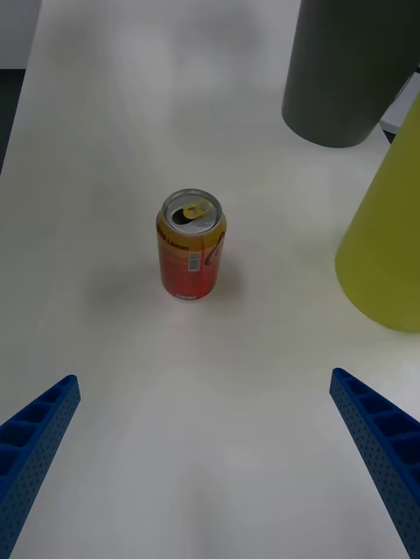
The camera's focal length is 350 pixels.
Would a 4 inches slot accommodate the can widthwise?
yes
i need the depth for the green bin
13.1 inches
The can is how far from the camera?
11.8 inches
